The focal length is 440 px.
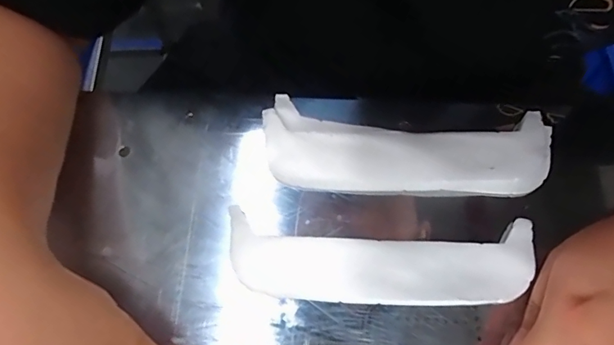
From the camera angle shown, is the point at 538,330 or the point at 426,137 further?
the point at 426,137

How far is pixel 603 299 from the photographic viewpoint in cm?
22.1

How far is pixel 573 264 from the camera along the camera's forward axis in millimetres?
241

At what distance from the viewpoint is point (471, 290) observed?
0.273 meters

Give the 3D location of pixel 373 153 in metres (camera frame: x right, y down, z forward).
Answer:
(0.046, -0.013, 0.304)

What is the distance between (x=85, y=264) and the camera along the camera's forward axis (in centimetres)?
29.8

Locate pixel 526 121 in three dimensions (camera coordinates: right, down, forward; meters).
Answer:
(0.155, -0.036, 0.310)

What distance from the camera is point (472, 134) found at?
305mm

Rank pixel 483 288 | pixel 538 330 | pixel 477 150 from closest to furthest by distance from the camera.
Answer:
pixel 538 330 → pixel 483 288 → pixel 477 150

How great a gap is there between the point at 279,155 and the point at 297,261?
0.074 metres

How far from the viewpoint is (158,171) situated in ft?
1.058

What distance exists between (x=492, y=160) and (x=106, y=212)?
0.890 feet

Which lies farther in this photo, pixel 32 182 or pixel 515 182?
pixel 515 182

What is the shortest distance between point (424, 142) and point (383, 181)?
0.040 m

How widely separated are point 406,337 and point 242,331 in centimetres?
10.3

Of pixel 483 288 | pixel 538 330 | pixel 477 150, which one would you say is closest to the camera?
pixel 538 330

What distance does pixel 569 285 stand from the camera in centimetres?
23.5

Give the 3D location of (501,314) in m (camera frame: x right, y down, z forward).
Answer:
(0.131, 0.096, 0.295)

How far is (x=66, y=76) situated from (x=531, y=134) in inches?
12.93

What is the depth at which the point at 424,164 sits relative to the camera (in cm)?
29.9

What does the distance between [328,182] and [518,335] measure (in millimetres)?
149

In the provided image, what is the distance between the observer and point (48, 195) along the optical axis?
262 mm
